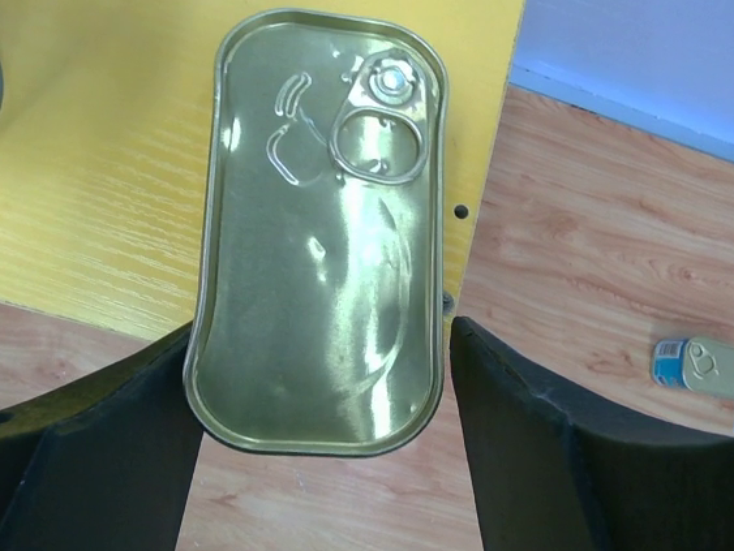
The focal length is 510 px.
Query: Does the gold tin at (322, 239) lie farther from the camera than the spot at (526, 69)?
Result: No
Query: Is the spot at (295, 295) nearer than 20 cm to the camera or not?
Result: Yes
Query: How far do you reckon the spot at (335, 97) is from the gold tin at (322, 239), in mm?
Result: 43 mm or so.
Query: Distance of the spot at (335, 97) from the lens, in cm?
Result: The depth is 14.4 cm.
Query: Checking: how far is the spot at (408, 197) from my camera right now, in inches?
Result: 5.5 in from the camera.
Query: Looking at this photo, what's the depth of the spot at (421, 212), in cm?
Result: It's roughly 14.0 cm from the lens.
